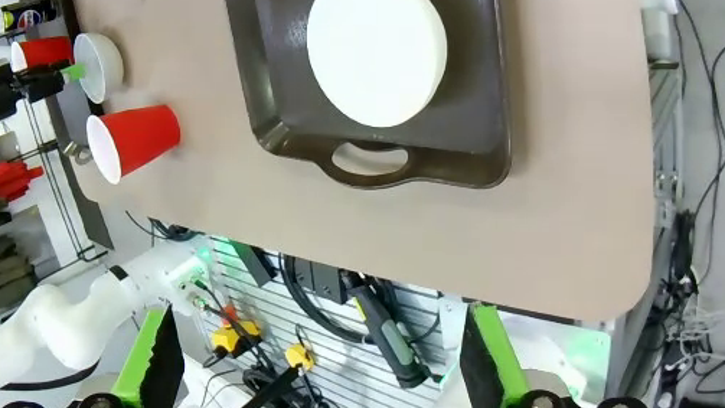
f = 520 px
Sliding the cup over to the small white bowl @ (x=97, y=54) would move it in the image in this vertical direction: up.
Horizontal centring requires the small white bowl @ (x=97, y=54) to move toward the right.
